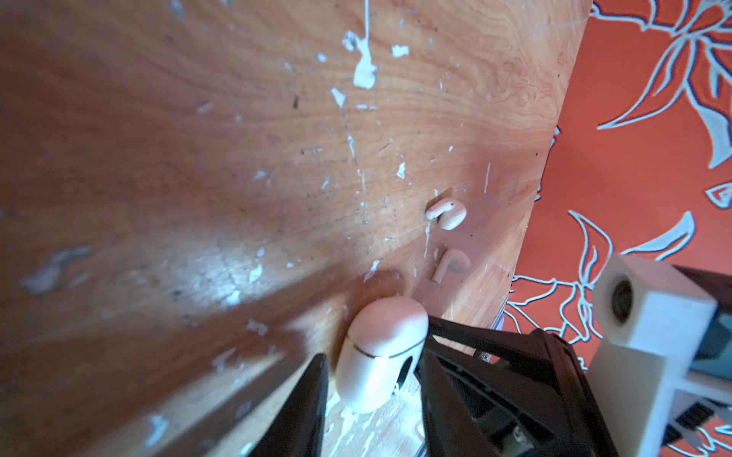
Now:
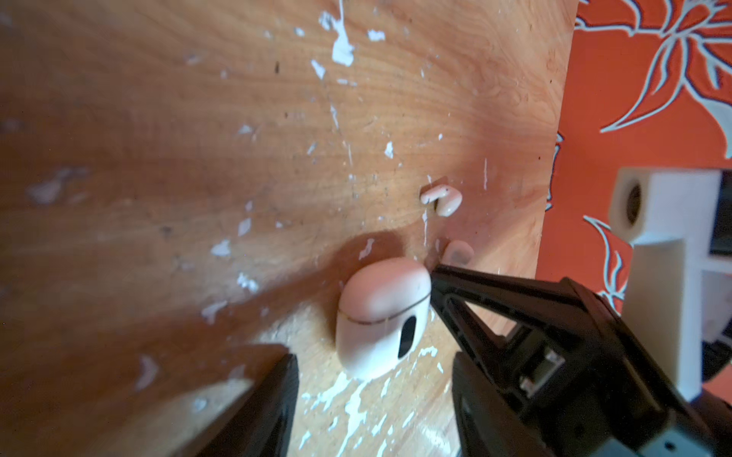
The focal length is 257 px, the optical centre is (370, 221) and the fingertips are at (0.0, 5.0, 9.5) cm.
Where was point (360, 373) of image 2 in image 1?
[357, 404]
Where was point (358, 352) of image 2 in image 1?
[360, 382]
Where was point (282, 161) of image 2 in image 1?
[296, 201]
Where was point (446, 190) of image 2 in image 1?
[451, 205]
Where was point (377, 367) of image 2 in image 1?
[373, 401]
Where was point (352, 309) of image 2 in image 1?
[358, 338]
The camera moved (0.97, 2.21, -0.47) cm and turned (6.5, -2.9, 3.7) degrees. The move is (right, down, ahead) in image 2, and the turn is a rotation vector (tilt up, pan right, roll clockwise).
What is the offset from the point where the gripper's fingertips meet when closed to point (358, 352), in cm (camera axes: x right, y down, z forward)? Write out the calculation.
In image 1: (360, 382)
Lens distortion: small
Without the rotation = (360, 382) rotated by (-6.5, 2.9, -3.7) degrees = (385, 426)
Parallax in y = 426 - 352 = 74 px
Pixels from centre = 426 - 221 = 205 px
Depth = (focal length * move down - pixels from centre * move ahead) / parallax = (257 * 2.21 - 205 * (-0.47)) / 74 = (567.97 - (-96.35)) / 74 = 664.32 / 74 = 9.0 cm
Right of the camera ≈ -0.4 cm
Down from the camera ≈ 4.3 cm
From the fingertips = (right, down, depth) - fingertips = (-0.4, 4.3, 9.0) - (0.0, 5.0, 9.5) = (-0.4, -0.7, -0.5) cm
Is that point where the fingertips would close? yes
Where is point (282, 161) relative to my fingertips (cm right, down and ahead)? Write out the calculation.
In image 1: (296, 201)
Lens distortion: small
Without the rotation = (296, 201) rotated by (-6.5, 2.9, -3.7) degrees = (310, 235)
Parallax in y = 235 - 161 = 74 px
Pixels from centre = 235 - 221 = 14 px
Depth = (focal length * move down - pixels from centre * move ahead) / parallax = (257 * 2.21 - 14 * (-0.47)) / 74 = (567.97 - (-6.58)) / 74 = 574.55 / 74 = 7.8 cm
Right of the camera = (x - centre x) * depth / focal length = (282 - 370) * 7.8 / 257 = -2.7 cm
Down from the camera = (y - centre y) * depth / focal length = (161 - 221) * 7.8 / 257 = -1.8 cm
From the fingertips = (right, down, depth) - fingertips = (-2.7, -1.8, 7.8) - (0.0, 5.0, 9.5) = (-2.7, -6.8, -1.7) cm
Is that point where the fingertips would close? no
